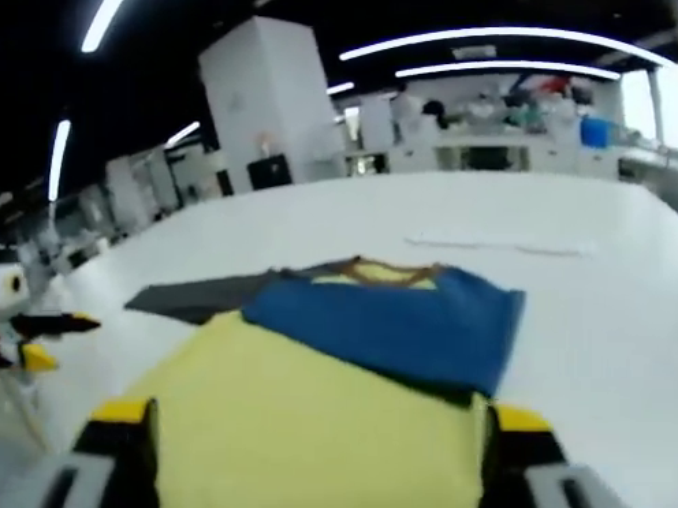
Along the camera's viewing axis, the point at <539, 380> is 17cm out.
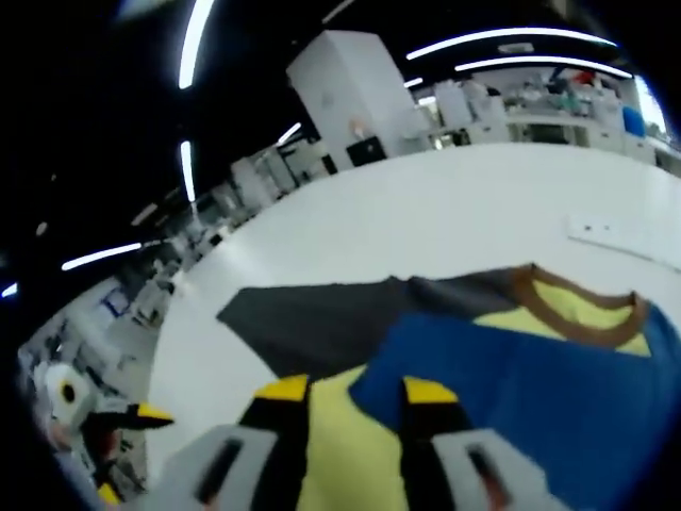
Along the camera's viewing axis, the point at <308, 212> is 73cm out.
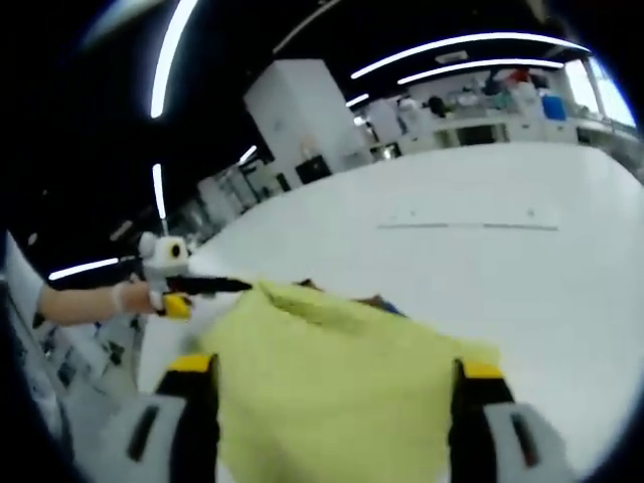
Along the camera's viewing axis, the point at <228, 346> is 24cm out.
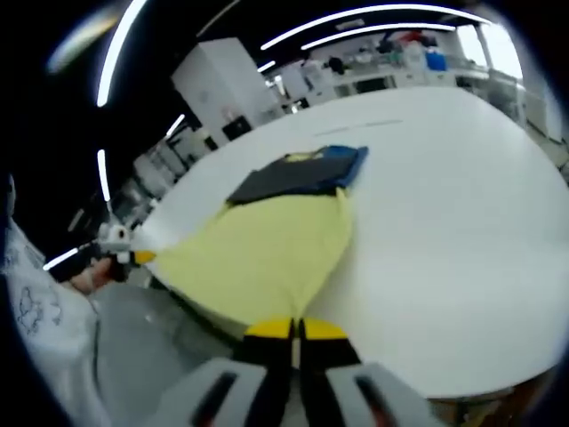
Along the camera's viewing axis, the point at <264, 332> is 9cm out.
